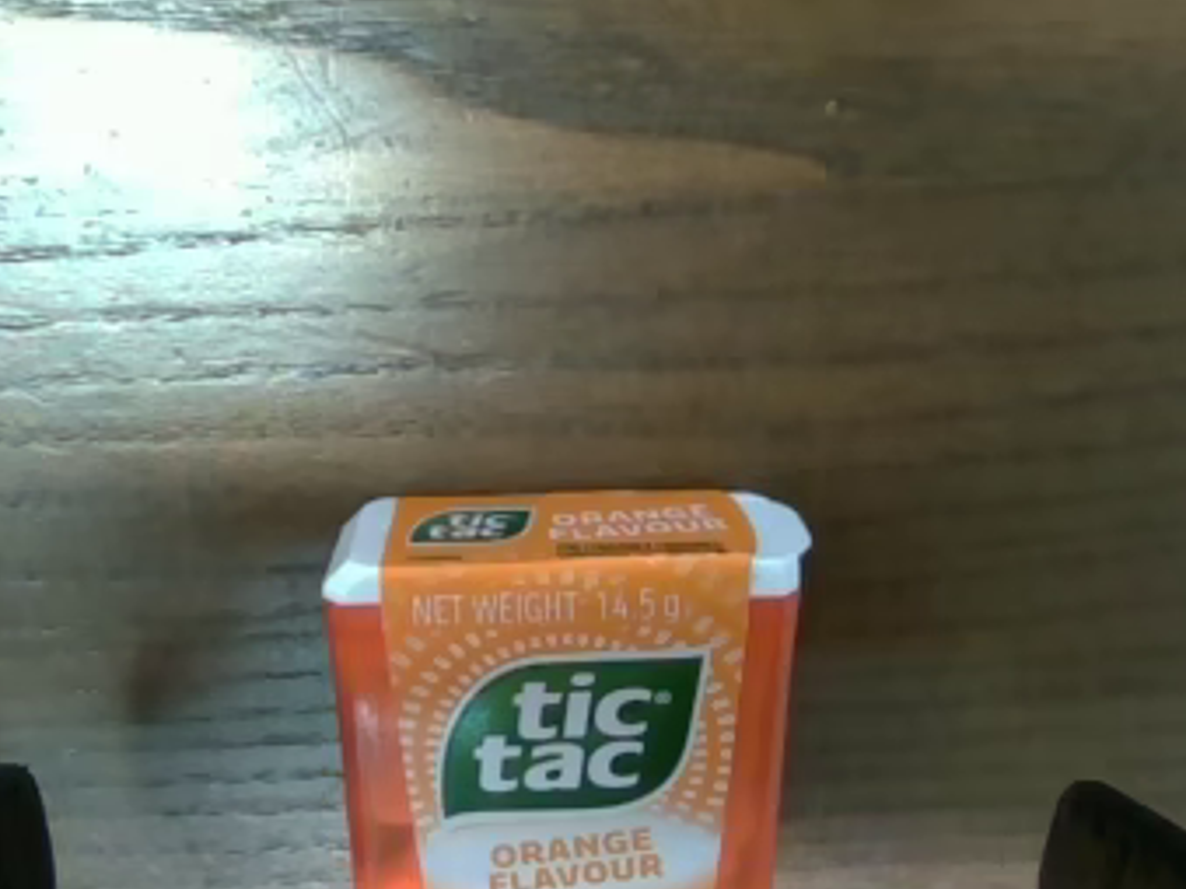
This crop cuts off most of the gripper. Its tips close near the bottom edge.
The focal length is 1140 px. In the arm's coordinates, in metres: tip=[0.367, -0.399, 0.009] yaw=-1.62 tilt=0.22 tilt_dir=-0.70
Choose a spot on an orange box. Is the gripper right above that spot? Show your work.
Orange box: pixel (565, 621)
Going straight down, the gripper lands at: (524, 849)
Offset right in the picture ≈ 0.003 m
Offset up in the picture ≈ 0.024 m
Picture right, in the arm's axes = (cos(yaw), sin(yaw)) = (cos(-1.62), sin(-1.62)) = (-0.049, -0.999)
Picture up, in the arm's axes = (-sin(yaw), cos(yaw)) = (0.999, -0.049)
Move = offset right · picture right + offset up · picture up = 0.003 · (-0.049, -0.999) + 0.024 · (0.999, -0.049) = (0.024, -0.004) m
New position = tip + move = (0.367, -0.399) + (0.024, -0.004) = (0.391, -0.403) m
Length of the move = √(0.024² + (-0.004)²) = 0.024 m
Lined up (within 0.02 m)? 0.024 ≥ 0.02, so no
